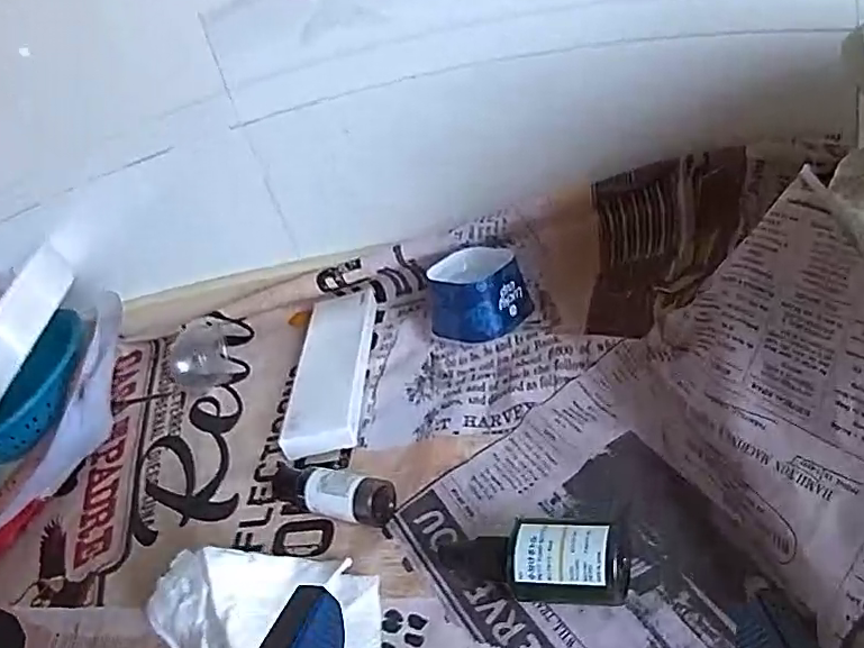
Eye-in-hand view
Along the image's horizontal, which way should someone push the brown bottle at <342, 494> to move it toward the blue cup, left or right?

right

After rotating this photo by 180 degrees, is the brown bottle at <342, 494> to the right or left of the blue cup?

right

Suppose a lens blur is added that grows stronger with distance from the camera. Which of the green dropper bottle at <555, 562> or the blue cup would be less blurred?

the green dropper bottle

